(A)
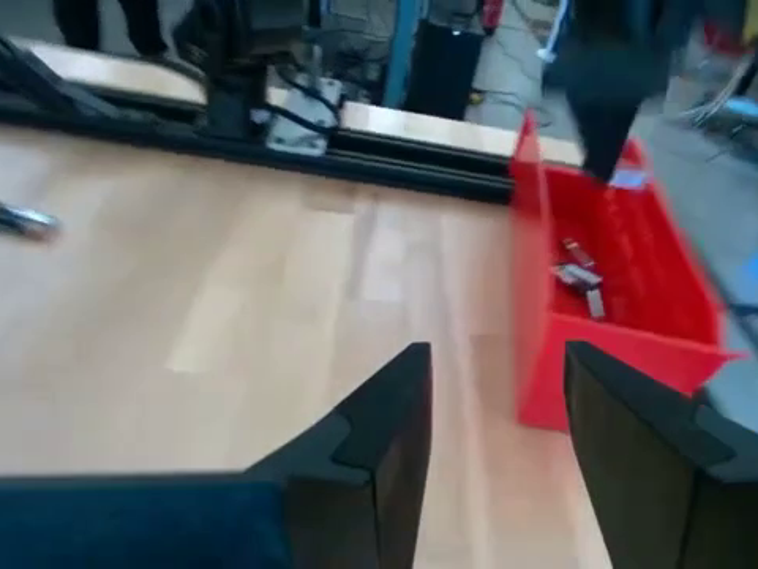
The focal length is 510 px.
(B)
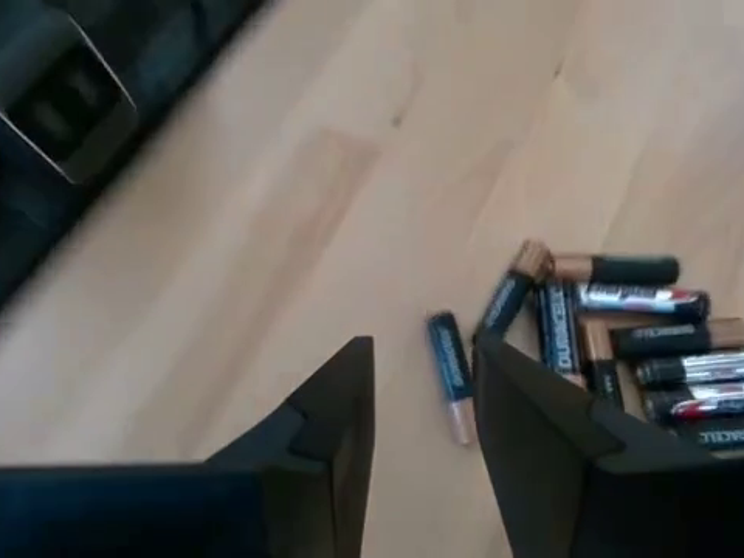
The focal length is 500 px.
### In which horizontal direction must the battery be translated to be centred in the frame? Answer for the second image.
left

